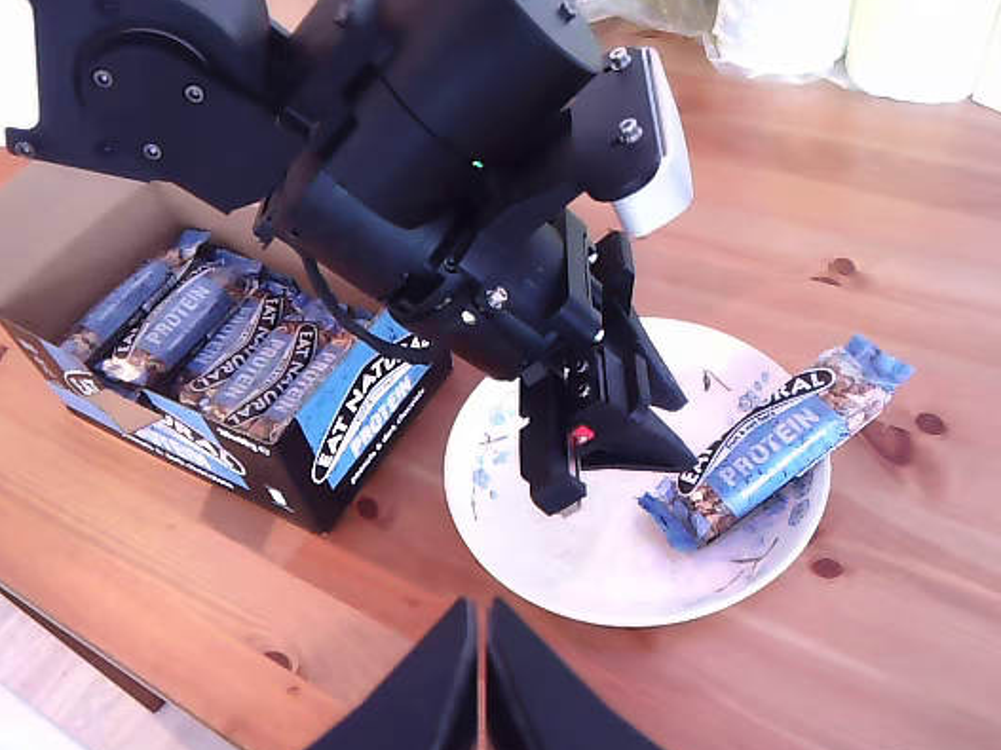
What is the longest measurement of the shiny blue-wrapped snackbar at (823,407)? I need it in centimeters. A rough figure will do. Around 13 cm long.
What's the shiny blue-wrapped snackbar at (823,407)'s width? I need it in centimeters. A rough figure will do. Looks like 4 cm.
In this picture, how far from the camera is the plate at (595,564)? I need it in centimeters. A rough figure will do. 44 cm or so.
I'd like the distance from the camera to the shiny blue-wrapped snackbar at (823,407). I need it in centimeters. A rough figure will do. Around 41 cm.
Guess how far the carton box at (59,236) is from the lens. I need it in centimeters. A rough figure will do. Estimated at 55 cm.
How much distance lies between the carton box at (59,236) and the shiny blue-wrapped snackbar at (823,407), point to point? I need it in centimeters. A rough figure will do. It comes to 46 cm.
